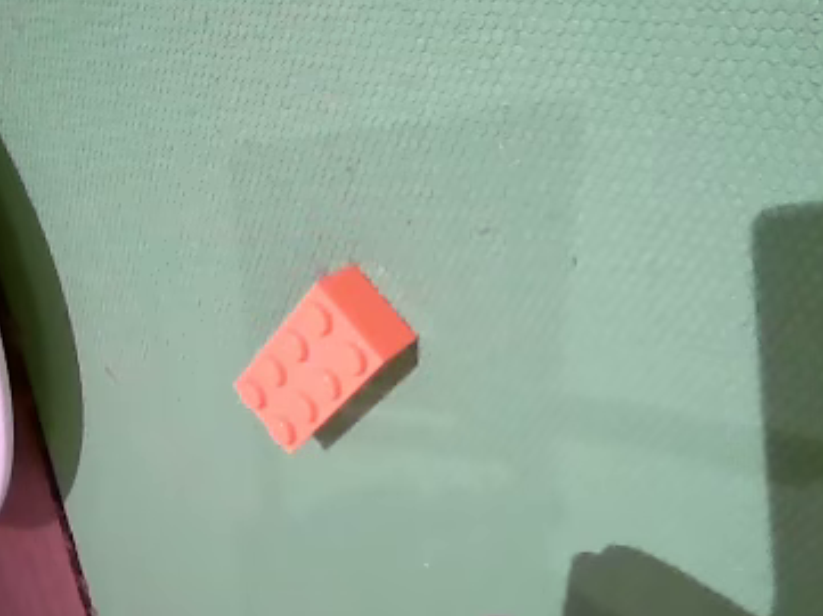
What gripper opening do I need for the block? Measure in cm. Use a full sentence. To fit around the block, the fingers should spread 1.8 cm.
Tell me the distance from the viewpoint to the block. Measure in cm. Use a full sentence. The block sits 13.2 cm from the camera.
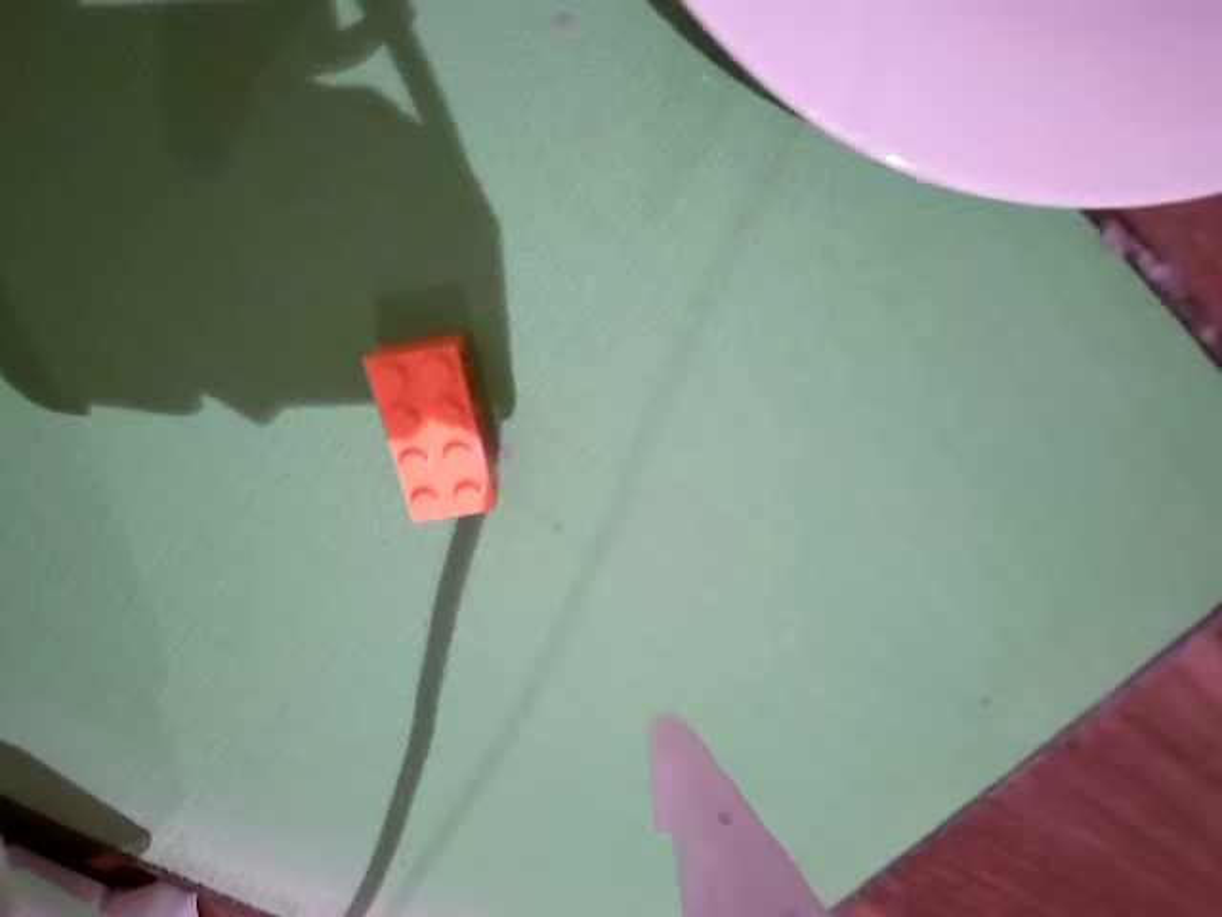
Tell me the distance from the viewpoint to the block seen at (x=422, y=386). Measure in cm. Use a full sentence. The block seen at (x=422, y=386) sits 11.1 cm from the camera.
